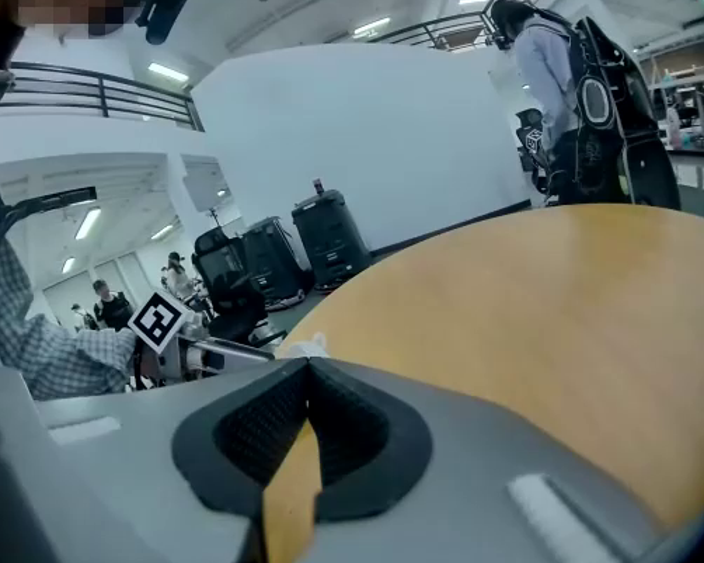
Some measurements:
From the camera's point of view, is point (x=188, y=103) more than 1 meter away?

Yes.

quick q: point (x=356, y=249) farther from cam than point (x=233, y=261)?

Yes.

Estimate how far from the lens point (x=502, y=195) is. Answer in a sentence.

It's about 2.12 meters away.

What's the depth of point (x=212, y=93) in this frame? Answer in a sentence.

It's 1.76 meters away.

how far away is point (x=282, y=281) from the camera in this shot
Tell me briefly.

Depth: 2.05 meters.

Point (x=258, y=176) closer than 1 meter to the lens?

No.

